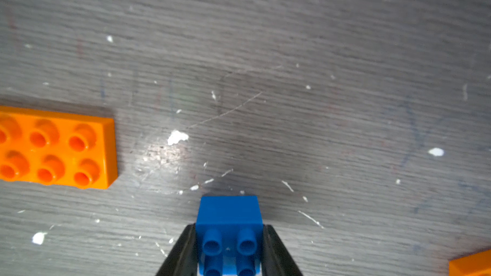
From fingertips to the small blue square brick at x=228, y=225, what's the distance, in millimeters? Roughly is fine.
Roughly 14 mm.
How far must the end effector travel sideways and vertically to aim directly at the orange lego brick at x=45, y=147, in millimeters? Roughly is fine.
Left 84 mm, up 45 mm.
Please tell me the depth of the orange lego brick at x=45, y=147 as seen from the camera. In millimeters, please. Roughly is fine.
Roughly 80 mm.
